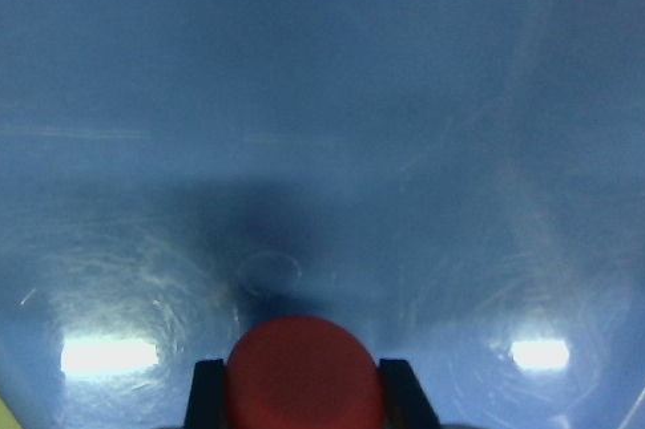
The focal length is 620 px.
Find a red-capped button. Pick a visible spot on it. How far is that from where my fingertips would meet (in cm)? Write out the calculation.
Where the fingertips would meet: at (300, 396), depth ≈ 16.0 cm
Red-capped button: at (303, 395), depth ≈ 13.6 cm
Ahead = object depth - fingertip depth = 13.6 - 16.0 = -2.4 cm
Right of the fingertips ≈ -0.1 cm
Down from the fingertips ≈ -0.9 cm
Distance = √(ahead² + right² + down²) = √((-2.4)² + (-0.1)² + (-0.9)²) = 2.6 cm
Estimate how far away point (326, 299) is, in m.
0.166
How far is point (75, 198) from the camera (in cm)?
14.7
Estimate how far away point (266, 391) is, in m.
0.136
